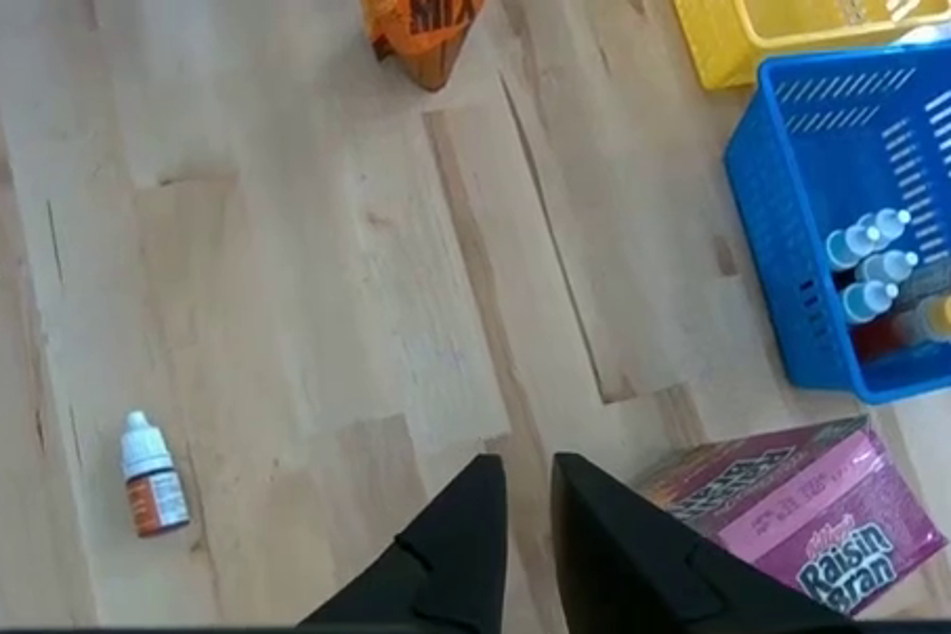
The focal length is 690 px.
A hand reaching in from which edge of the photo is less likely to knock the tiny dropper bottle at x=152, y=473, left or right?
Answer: right
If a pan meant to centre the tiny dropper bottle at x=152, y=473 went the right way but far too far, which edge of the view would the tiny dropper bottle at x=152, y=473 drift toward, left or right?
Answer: right
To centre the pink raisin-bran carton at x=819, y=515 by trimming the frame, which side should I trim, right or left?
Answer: left
